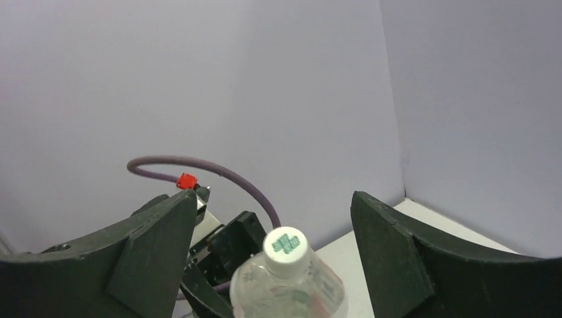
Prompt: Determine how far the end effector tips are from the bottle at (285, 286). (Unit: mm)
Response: I'd put it at 83 millimeters.

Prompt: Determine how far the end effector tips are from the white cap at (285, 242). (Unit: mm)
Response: I'd put it at 59 millimeters.

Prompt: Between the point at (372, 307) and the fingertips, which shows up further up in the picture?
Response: In the picture, the fingertips appear further up.

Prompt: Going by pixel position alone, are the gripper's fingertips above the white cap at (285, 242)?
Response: Yes.

